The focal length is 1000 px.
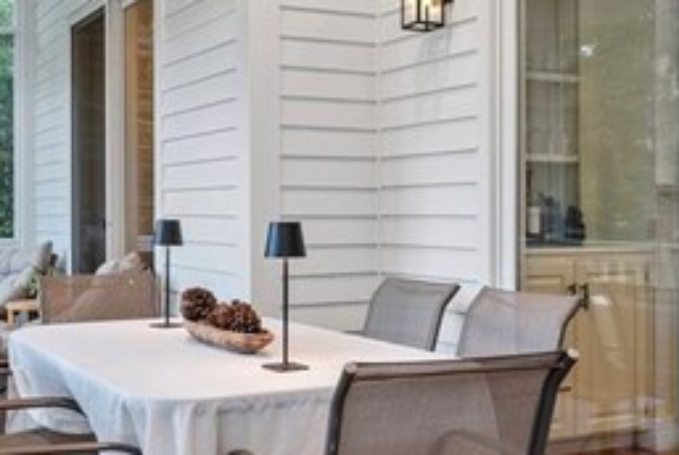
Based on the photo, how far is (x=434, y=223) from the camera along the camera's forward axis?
446 cm

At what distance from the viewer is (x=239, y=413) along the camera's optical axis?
2420 millimetres

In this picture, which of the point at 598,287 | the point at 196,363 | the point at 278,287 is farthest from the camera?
the point at 278,287

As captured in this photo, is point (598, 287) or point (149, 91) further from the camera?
point (149, 91)

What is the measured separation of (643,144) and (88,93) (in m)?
4.82

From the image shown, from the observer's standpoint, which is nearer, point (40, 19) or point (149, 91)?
point (149, 91)

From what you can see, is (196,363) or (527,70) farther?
(527,70)

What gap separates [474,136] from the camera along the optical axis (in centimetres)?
418

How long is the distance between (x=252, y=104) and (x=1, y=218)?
4639 millimetres

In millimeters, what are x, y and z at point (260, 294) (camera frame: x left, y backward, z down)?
(374, -4653, 312)

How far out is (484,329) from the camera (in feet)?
11.1

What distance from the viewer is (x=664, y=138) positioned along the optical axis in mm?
3400

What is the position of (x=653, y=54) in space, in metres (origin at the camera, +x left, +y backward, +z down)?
(-1.08, -3.47, -0.60)

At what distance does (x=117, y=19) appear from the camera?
6698 mm

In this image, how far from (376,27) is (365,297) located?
51.1 inches

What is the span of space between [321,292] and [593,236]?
1401 millimetres

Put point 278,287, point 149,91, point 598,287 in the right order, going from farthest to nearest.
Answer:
point 149,91 > point 278,287 > point 598,287

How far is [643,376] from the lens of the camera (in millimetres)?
3558

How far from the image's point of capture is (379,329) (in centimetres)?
385

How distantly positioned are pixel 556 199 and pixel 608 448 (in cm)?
95

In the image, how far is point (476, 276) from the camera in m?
4.19

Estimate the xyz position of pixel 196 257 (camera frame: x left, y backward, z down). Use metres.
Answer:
(0.76, -5.27, 0.16)

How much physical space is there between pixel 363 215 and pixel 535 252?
102 centimetres
